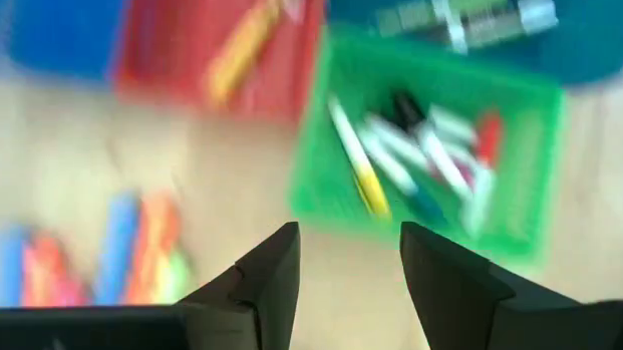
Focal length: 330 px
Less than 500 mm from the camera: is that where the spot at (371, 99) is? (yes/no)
Yes.
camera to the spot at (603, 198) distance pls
244 mm.
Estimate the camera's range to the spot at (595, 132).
247 mm.
